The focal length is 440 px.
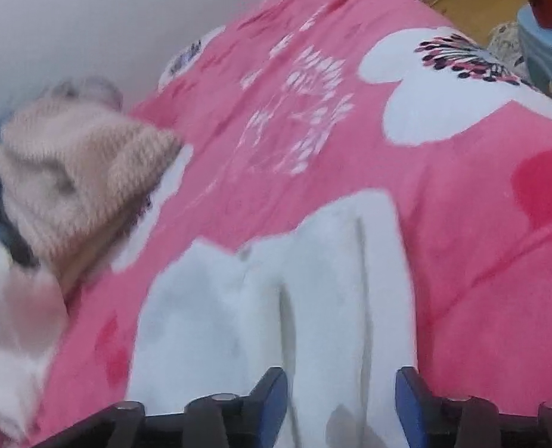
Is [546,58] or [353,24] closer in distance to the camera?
[353,24]

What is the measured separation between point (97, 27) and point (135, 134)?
4.704 feet

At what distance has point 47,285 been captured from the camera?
1.735ft

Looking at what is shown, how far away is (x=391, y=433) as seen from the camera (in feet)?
0.53

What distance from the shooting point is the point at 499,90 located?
0.863ft

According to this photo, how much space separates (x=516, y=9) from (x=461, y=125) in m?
1.31

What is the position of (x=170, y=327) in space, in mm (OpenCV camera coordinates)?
(-74, 69, 294)

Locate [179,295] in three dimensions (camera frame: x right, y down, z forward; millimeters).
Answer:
(-66, 47, 294)

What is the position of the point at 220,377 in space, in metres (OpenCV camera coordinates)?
(-0.032, 0.083, 0.234)

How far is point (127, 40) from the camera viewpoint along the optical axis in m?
1.77

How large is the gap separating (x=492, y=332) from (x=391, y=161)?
0.453ft

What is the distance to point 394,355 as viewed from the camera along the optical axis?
17.7cm

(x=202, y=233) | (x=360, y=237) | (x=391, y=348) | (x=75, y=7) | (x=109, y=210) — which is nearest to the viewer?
(x=391, y=348)

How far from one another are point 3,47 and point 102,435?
2.22m

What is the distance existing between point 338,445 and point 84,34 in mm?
2017

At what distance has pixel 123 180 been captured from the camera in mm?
581

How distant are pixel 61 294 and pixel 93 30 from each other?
1585 millimetres

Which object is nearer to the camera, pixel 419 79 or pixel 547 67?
pixel 419 79

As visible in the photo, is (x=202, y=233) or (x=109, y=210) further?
(x=109, y=210)

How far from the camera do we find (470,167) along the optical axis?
0.741 ft

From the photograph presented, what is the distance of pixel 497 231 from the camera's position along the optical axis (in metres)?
0.19

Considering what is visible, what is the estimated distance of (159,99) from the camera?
98.9cm

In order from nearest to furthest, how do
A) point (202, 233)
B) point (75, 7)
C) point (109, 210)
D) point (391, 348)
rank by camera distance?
point (391, 348) → point (202, 233) → point (109, 210) → point (75, 7)
